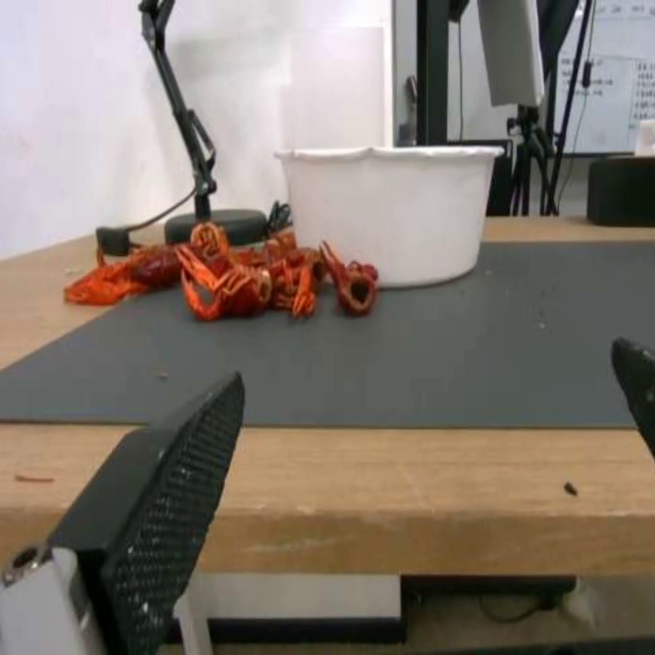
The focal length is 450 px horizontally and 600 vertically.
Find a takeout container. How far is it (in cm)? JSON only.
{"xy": [402, 210], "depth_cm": 36.7}
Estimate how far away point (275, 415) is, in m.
0.22
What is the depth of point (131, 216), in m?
0.81
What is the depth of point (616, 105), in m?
2.35
